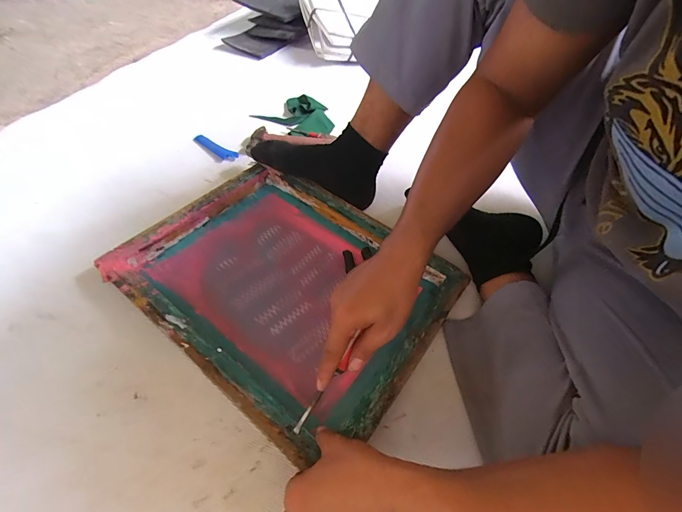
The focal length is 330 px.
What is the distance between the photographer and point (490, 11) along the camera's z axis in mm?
396

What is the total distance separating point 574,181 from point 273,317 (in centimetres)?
46.1

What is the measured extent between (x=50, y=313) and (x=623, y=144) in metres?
0.701

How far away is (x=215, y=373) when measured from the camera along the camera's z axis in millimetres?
404

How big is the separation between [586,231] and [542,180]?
9.8 cm

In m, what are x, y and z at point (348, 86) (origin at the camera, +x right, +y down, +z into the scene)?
(0.025, -0.538, 1.046)

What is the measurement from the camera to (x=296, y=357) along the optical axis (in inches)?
17.97

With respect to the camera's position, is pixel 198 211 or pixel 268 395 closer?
pixel 268 395

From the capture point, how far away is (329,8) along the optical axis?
947mm

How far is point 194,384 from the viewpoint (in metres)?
0.428

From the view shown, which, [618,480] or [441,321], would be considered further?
[441,321]

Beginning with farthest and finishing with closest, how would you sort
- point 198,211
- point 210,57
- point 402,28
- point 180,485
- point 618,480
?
point 210,57
point 198,211
point 402,28
point 180,485
point 618,480

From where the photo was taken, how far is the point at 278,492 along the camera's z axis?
360 millimetres

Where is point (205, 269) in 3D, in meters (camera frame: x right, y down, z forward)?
(-0.215, 0.022, 0.523)

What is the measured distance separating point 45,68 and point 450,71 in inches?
42.45

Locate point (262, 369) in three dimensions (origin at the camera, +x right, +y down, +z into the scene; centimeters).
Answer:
(-10.2, 14.7, 42.9)

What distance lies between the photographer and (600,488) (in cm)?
24.0

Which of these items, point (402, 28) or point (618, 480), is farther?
point (402, 28)

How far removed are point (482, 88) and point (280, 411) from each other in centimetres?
41.9

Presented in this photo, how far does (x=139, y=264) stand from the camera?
1.719ft

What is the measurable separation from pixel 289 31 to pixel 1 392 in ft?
3.490

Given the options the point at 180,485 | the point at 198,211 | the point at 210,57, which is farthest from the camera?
the point at 210,57

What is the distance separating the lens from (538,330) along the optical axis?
41.1 cm
